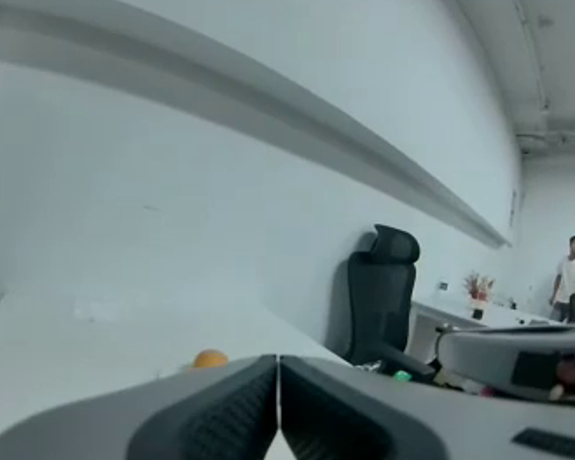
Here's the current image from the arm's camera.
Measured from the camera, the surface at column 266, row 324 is 77.7 centimeters away.
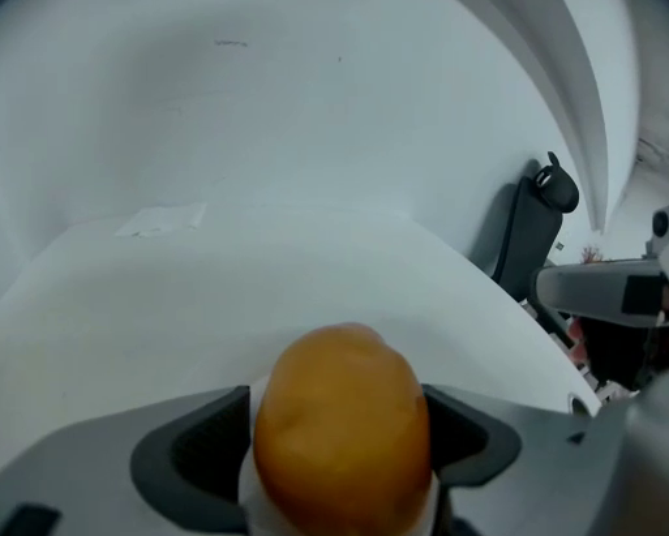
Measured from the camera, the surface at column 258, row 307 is 16.6 centimeters away.
